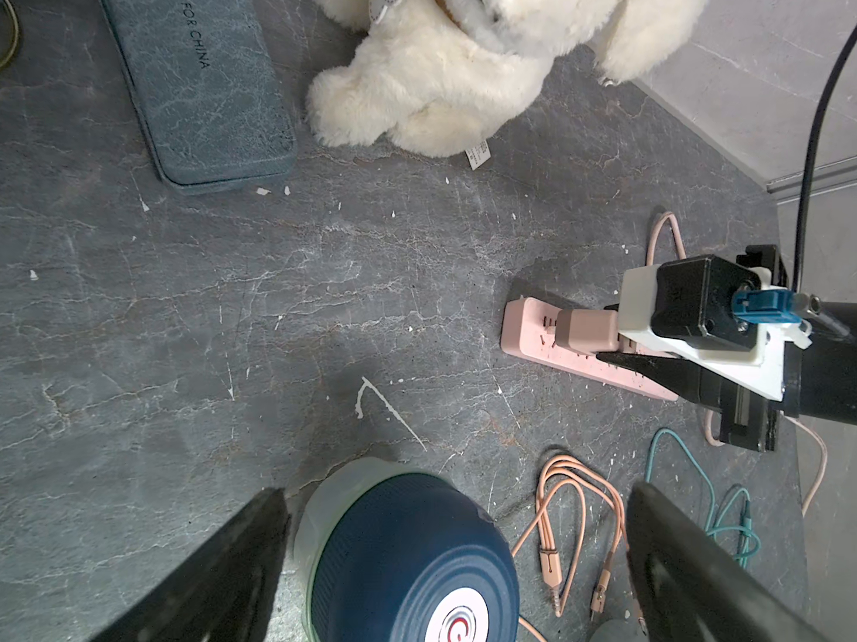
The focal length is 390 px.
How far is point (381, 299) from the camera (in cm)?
27.4
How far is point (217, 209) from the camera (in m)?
0.226
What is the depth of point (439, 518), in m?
0.163
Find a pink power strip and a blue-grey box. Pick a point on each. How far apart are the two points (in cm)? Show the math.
Pink power strip: pixel (529, 316), depth ≈ 31.3 cm
Blue-grey box: pixel (201, 79), depth ≈ 19.9 cm
Difference in the image plane ≈ 22.2 cm
Depth difference = 31.3 − 19.9 = 11.4 cm
Total distance = √(difference in the image plane² + depth difference²) = √(22.2² + 11.4²) = 25.0 cm
